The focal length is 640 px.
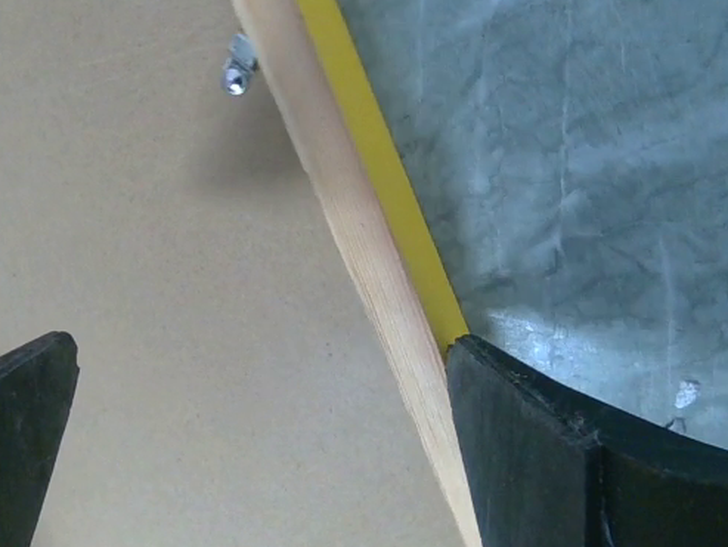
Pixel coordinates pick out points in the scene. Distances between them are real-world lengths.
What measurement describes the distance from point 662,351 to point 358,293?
0.07m

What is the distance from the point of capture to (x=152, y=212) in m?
0.19

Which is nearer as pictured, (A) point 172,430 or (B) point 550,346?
(B) point 550,346

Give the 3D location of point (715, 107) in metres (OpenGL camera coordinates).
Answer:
(0.068, 0.033, -0.134)

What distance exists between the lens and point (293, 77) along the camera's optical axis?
0.508 feet

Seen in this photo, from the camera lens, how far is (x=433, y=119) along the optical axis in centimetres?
15.5

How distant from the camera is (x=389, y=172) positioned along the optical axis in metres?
0.16

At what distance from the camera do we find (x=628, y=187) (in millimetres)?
145

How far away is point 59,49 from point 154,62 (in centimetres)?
3.7

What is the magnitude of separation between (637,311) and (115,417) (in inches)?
7.23

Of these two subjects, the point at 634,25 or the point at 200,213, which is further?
the point at 200,213

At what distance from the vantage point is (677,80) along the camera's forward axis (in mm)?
134

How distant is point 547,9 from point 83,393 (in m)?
0.21

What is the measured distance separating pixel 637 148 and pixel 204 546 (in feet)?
0.67

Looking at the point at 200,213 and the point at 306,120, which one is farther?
the point at 200,213

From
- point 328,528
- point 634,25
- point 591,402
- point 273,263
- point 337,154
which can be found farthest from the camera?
point 328,528

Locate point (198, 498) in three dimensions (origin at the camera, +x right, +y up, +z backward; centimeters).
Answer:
(-6.2, -8.4, -23.3)

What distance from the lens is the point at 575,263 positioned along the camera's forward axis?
155mm

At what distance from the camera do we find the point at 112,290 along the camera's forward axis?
213 mm

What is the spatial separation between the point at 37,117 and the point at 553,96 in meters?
0.16

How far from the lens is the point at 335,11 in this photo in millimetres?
153

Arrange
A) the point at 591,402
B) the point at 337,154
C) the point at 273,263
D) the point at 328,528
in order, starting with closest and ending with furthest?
the point at 591,402 → the point at 337,154 → the point at 273,263 → the point at 328,528

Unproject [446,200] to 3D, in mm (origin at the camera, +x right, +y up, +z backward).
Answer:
(20, 18, -161)
